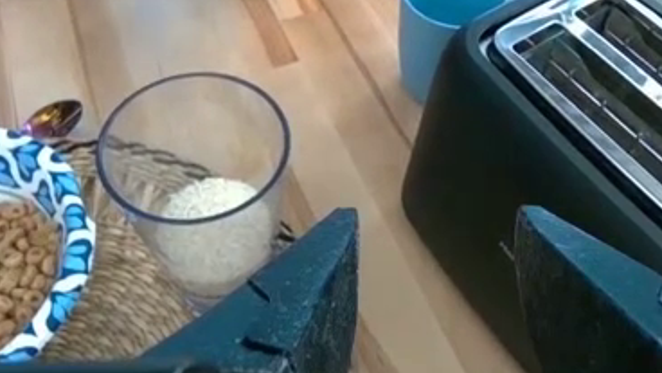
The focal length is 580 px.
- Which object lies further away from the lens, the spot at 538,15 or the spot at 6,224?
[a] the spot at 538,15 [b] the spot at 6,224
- b
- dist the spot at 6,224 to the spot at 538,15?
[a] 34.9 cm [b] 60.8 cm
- a
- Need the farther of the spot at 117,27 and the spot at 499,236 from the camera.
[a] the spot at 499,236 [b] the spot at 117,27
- b
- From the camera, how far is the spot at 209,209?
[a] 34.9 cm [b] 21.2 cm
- a
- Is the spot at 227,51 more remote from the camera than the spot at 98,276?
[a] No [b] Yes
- b
